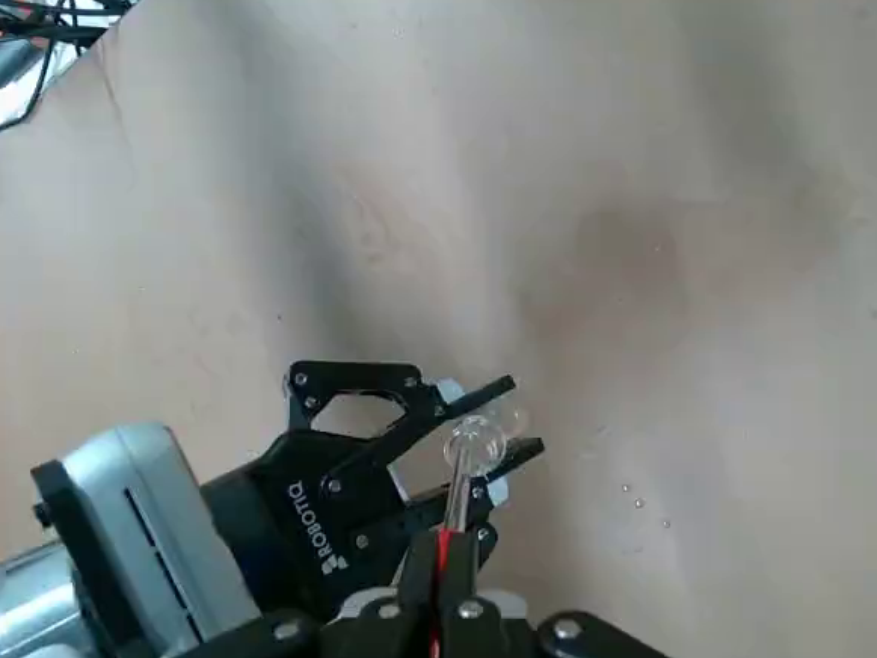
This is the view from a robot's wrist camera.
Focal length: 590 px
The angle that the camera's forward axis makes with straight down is 32°.
